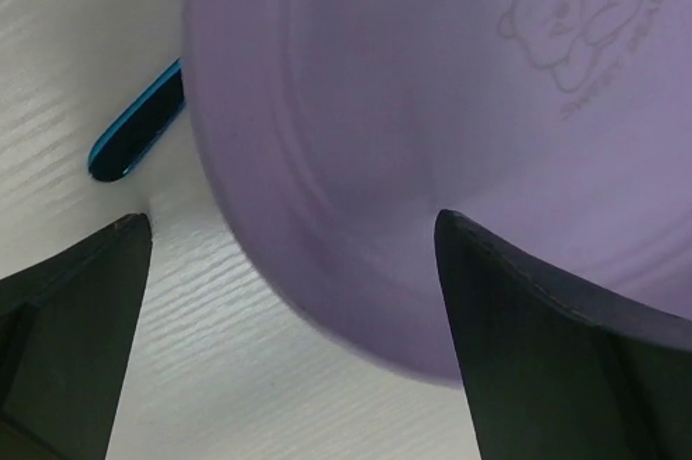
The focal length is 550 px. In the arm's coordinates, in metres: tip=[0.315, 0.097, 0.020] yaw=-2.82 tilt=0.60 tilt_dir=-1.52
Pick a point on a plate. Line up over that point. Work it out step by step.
Plate: pixel (462, 72)
Where the gripper would land: (290, 227)
Gap right in the image ≈ 0.049 m
Gap up in the image ≈ 0.040 m
Image right, in the arm's axes = (cos(yaw), sin(yaw)) = (cos(-2.82), sin(-2.82)) = (-0.949, -0.316)
Image up, in the arm's axes = (-sin(yaw), cos(yaw)) = (0.316, -0.949)
Move = gap right × image right + gap up × image up = 0.049 × (-0.949, -0.316) + 0.040 × (0.316, -0.949) = (-0.034, -0.053) m
New position = tip + move = (0.315, 0.097) + (-0.034, -0.053) = (0.281, 0.044) m
Length of the move = √((-0.034)² + (-0.053)²) = 0.063 m
Lined up already (within 0.02 m)? 0.063 ≥ 0.02, so no
